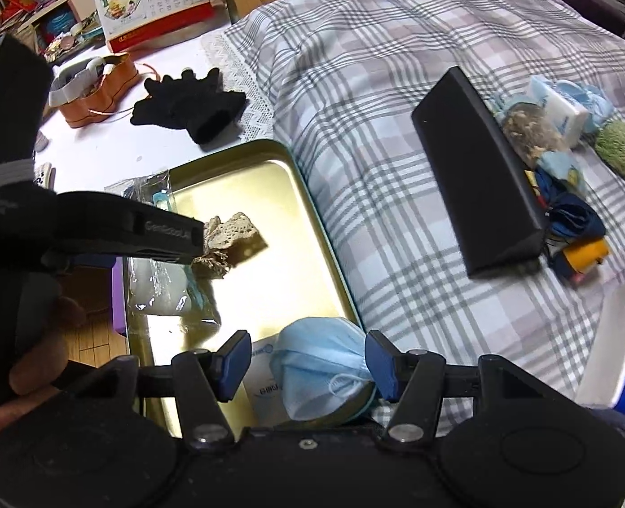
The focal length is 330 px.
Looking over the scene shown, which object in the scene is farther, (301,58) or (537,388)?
(301,58)

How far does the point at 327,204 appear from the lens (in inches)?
12.18

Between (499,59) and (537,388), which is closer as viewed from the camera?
(537,388)

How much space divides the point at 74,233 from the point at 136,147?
1.342 feet

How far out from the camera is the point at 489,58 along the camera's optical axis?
0.319 m

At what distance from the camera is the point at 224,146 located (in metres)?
0.411

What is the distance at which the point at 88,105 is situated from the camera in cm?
45.0

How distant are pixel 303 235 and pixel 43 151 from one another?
22.53 inches

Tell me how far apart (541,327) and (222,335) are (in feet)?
0.865

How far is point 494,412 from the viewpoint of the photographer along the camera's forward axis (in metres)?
0.057

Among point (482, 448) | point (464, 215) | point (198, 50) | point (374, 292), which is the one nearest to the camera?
point (482, 448)

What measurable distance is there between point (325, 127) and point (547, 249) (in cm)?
22.9

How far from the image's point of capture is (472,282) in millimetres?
222

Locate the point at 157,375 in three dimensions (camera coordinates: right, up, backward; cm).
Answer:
(-4.4, -3.4, -8.3)

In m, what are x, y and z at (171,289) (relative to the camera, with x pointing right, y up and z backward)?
(-0.116, -0.029, -0.257)

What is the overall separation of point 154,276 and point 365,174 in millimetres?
198

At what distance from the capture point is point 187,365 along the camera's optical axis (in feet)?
0.280

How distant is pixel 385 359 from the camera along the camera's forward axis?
0.343 ft

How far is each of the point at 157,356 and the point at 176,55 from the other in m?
0.589

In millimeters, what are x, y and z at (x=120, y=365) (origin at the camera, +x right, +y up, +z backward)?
(-53, -31, -78)

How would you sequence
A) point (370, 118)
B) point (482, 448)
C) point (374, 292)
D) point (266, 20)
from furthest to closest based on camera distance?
1. point (266, 20)
2. point (370, 118)
3. point (374, 292)
4. point (482, 448)

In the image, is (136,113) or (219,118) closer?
(219,118)

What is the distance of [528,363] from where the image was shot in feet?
0.619
